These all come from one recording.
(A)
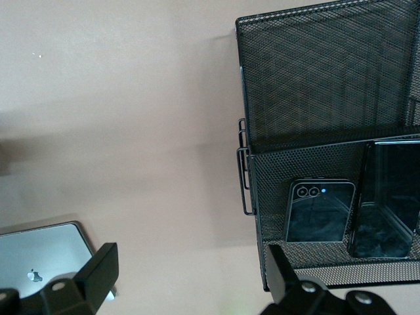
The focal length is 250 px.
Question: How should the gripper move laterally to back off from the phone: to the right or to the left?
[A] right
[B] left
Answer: B

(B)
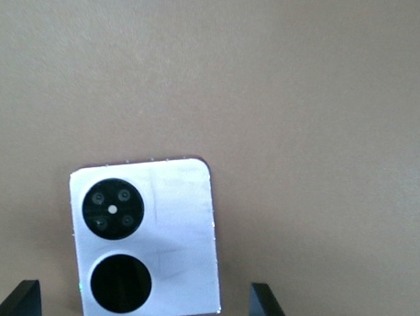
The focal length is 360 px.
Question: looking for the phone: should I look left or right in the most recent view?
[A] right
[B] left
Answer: B

